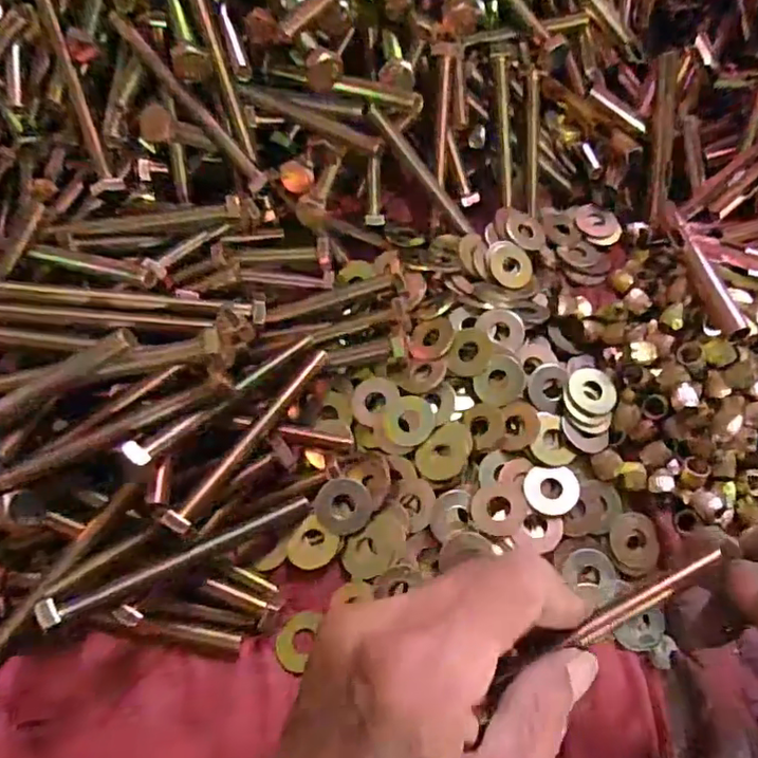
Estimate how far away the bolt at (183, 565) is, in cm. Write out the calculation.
Endpoints: (35, 620), (308, 511)
Real span: about 11.9 cm
Span in the image = sqrt((308 - 35)^2 + (620 - 511)^2) = 294 px
Focal length: about 610 px
Depth = focal length * real span / span in the image = 610 * 11.9 / 294 = 24.7 cm
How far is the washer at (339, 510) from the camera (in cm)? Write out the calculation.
Endpoints: (312, 506), (374, 506)
Real span: about 2.8 cm
Span in the image = 374 - 312 = 62 px
Depth = focal length * real span / span in the image = 610 * 2.8 / 62 = 27.5 cm
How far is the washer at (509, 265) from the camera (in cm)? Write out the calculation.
Endpoints: (509, 241), (509, 289)
Real span: about 2.6 cm
Span in the image = 289 - 241 = 48 px
Depth = focal length * real span / span in the image = 610 * 2.6 / 48 = 33.0 cm
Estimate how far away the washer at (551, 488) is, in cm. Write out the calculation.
Endpoints: (522, 491), (580, 491)
Real span: about 2.6 cm
Span in the image = 580 - 522 = 58 px
Depth = focal length * real span / span in the image = 610 * 2.6 / 58 = 27.3 cm
